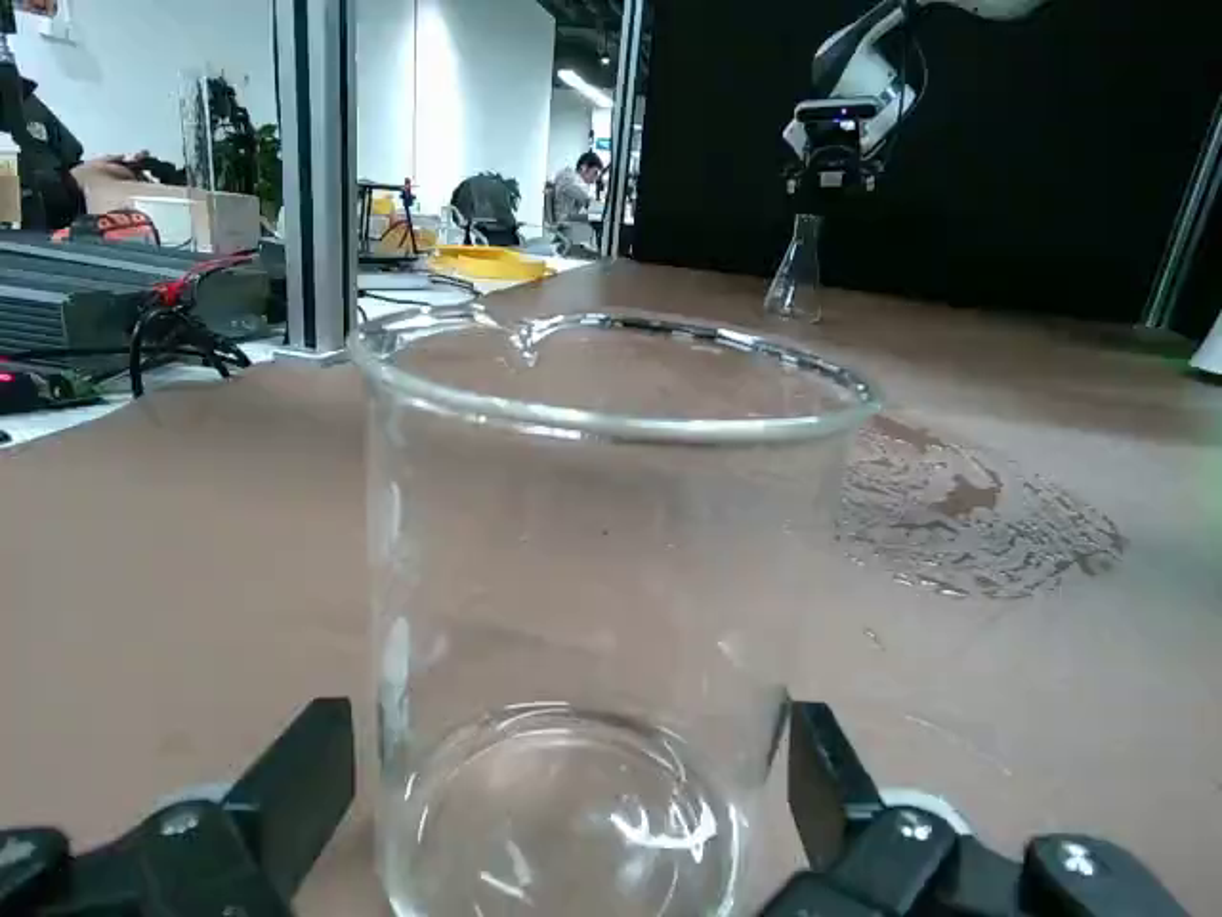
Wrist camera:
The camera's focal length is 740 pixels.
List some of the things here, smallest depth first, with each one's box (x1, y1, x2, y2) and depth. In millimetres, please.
1. cardboard box: [86, 181, 262, 254], 996 mm
2. yellow plastic tray: [430, 246, 556, 281], 1224 mm

